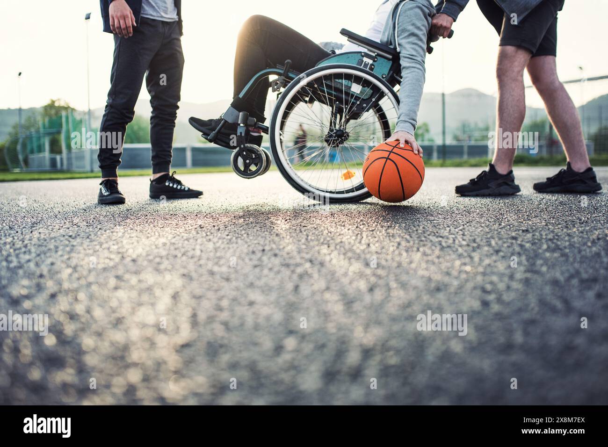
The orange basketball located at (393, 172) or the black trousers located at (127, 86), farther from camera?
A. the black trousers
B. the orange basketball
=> A
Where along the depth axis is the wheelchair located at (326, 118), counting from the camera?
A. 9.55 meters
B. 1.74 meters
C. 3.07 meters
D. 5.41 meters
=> C
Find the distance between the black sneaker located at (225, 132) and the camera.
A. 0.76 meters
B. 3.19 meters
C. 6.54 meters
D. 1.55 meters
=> B
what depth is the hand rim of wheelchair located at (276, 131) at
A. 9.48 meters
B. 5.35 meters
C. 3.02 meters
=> C
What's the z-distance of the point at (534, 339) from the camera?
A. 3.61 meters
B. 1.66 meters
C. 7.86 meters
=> B
